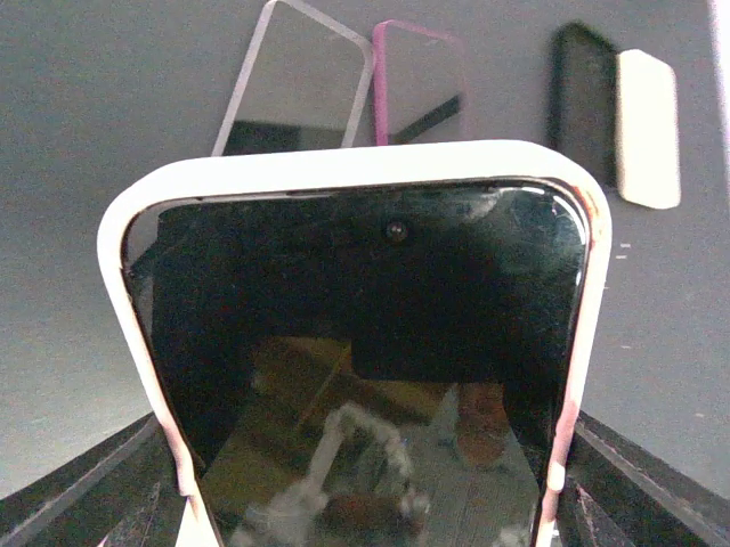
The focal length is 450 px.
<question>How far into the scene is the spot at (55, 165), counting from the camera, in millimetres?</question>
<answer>214</answer>
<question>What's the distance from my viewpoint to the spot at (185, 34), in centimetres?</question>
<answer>24.7</answer>
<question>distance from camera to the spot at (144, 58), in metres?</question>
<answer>0.236</answer>
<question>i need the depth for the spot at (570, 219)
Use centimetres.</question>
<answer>6.5</answer>
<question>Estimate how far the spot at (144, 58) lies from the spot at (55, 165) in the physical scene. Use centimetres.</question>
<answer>7.4</answer>
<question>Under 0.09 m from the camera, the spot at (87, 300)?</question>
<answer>No.</answer>
